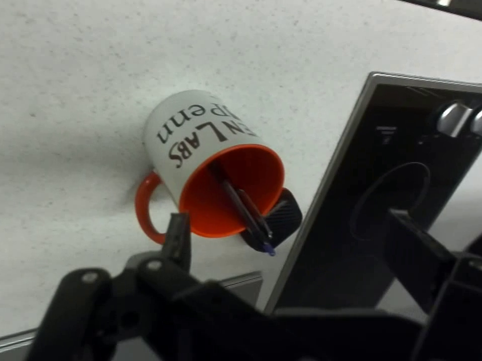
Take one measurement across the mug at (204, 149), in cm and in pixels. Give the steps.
Real size ≈ 12.1 cm
Edges: (198, 90), (215, 237)
Apparent size = √((215 - 198)² + (237 - 90)²) = 148 px
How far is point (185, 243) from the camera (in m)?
0.137
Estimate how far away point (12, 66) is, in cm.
24.8
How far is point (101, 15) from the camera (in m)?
0.252
